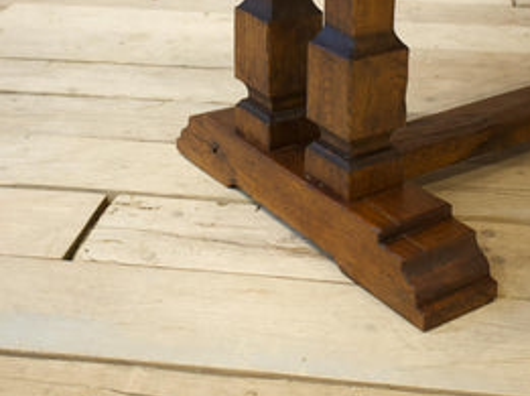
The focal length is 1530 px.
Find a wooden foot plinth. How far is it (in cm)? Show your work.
Pixel: (362, 228)
Endpoints: (187, 130), (492, 297)
Apparent span = sqrt((492 - 187)^2 + (297 - 130)^2) = 348 px
True span: about 61.0 cm
Depth = focal length * true span / apparent span = 1530 * 61.0 / 348 = 268.2 cm
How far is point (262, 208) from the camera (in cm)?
299.3
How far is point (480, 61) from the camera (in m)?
3.864
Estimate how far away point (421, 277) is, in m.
2.614
